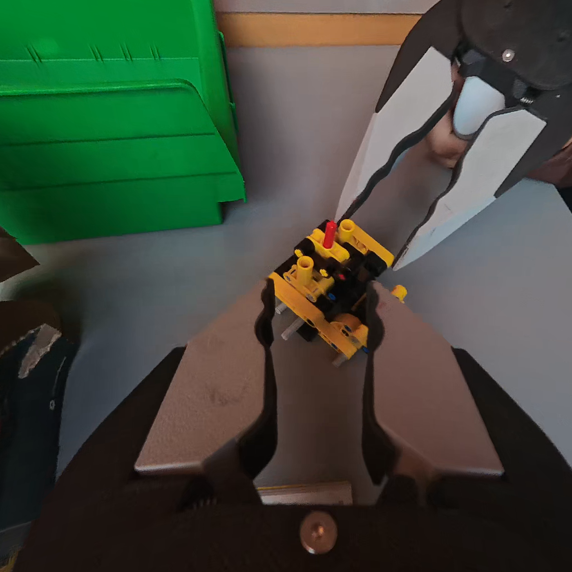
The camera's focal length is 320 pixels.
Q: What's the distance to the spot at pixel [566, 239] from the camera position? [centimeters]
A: about 22.9 cm
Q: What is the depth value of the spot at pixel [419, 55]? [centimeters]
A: about 17.0 cm
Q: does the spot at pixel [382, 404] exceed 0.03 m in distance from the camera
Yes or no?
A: yes
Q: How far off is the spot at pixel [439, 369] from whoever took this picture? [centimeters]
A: about 8.0 cm
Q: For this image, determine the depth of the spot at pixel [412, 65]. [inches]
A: about 6.7 in
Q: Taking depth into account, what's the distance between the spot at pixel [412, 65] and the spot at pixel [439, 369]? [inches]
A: about 6.6 in
